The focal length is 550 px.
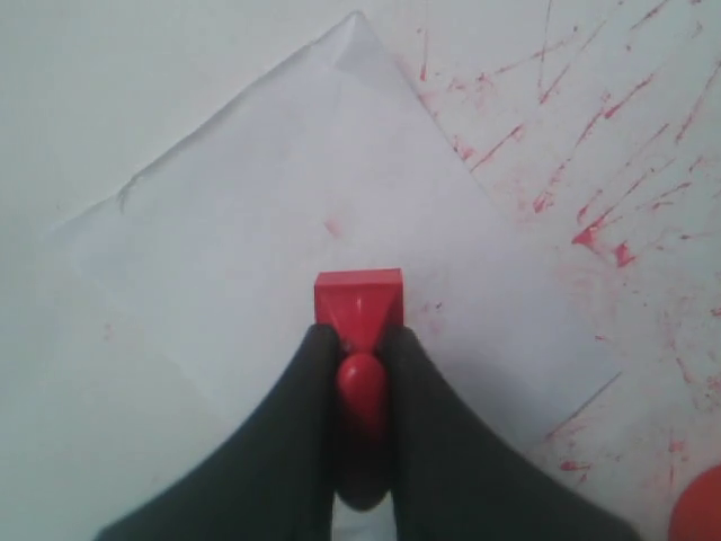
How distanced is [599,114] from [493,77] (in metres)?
0.03

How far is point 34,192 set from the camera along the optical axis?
15.8cm

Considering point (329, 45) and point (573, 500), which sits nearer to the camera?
point (573, 500)

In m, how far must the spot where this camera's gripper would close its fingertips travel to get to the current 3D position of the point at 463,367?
0.06

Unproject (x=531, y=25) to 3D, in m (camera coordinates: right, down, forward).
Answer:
(0.050, -0.064, 0.163)

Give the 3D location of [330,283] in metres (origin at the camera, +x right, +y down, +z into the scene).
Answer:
(-0.006, 0.008, 0.116)

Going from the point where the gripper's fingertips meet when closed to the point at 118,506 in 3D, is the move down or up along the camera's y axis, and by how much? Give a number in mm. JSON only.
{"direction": "down", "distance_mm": 43}

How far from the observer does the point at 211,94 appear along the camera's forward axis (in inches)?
6.26

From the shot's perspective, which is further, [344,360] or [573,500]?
[344,360]

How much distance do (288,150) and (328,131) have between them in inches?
0.50

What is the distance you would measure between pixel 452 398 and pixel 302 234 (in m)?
0.09

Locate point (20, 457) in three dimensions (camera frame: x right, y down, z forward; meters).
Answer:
(-0.098, 0.061, 0.161)

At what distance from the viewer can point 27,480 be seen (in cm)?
16.2

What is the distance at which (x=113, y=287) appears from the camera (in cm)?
16.0

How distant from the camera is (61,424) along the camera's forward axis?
0.16m

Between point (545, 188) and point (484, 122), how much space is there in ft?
0.09

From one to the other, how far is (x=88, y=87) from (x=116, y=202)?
33 millimetres

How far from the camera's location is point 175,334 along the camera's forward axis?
16.2cm

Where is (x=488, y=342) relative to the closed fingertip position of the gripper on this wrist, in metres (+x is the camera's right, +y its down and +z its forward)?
(0.037, -0.005, 0.047)

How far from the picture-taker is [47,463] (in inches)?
6.38

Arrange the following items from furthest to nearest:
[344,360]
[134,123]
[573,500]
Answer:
[134,123] > [344,360] > [573,500]

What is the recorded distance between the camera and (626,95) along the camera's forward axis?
6.52 inches

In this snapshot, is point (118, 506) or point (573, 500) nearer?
point (573, 500)

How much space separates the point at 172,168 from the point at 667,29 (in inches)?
5.90

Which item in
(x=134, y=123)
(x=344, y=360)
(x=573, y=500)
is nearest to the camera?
(x=573, y=500)

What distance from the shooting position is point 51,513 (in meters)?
0.16

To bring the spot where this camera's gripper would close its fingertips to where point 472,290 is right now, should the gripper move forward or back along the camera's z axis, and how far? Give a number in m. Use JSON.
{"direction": "forward", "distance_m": 0.046}
